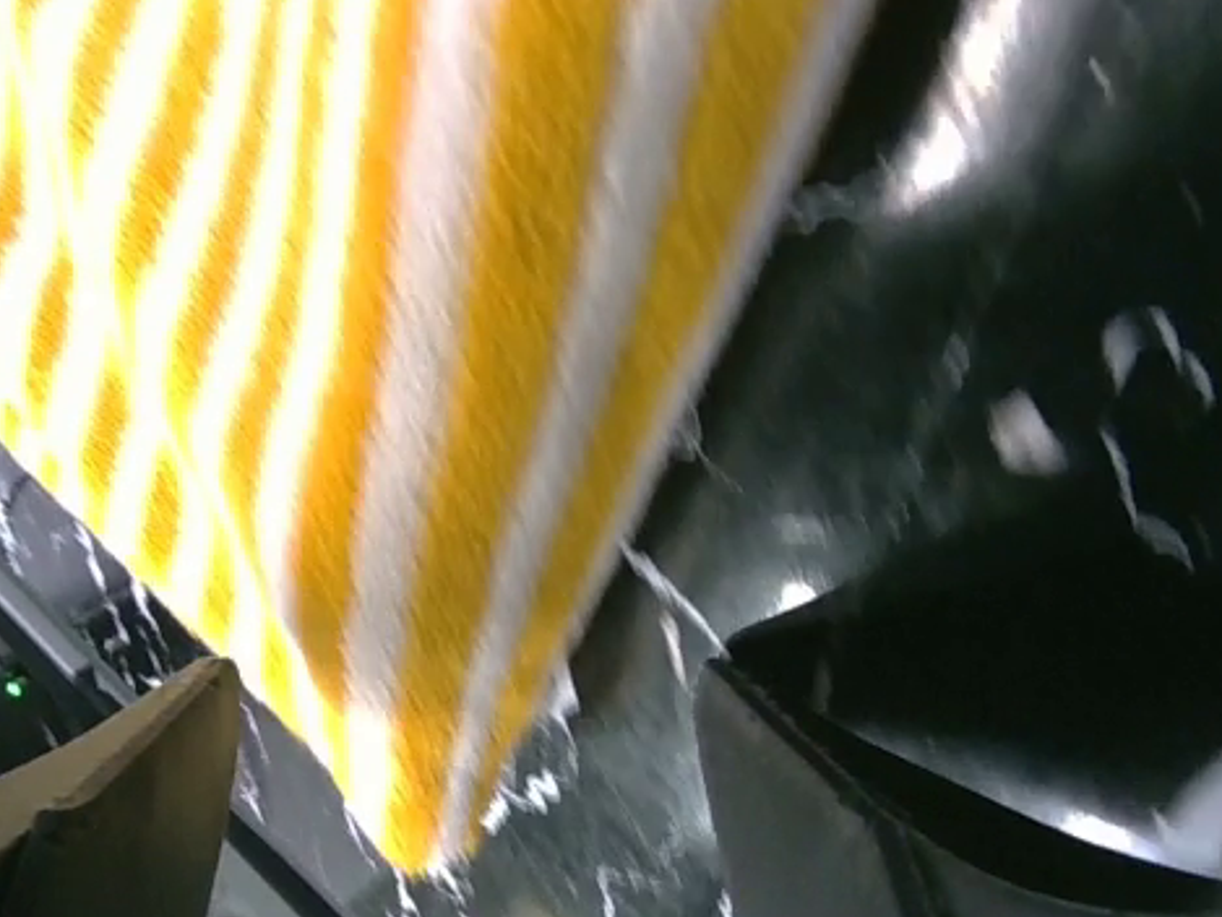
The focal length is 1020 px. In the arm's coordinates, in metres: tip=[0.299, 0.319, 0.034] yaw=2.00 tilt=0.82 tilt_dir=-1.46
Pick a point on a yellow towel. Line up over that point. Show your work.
Yellow towel: pixel (326, 235)
Where the gripper would land: (467, 678)
Offset right in the picture ≈ -0.020 m
Offset up in the picture ≈ 0.062 m
Picture right, in the arm's axes = (cos(yaw), sin(yaw)) = (cos(2.00), sin(2.00)) = (-0.416, 0.909)
Picture up, in the arm's axes = (-sin(yaw), cos(yaw)) = (-0.909, -0.416)
Move = offset right × picture right + offset up × picture up = -0.020 × (-0.416, 0.909) + 0.062 × (-0.909, -0.416) = (-0.048, -0.044) m
New position = tip + move = (0.299, 0.319) + (-0.048, -0.044) = (0.251, 0.275) m
Length of the move = √((-0.048)² + (-0.044)²) = 0.065 m
Already lined up (within 0.02 m)? 0.065 ≥ 0.02, so no
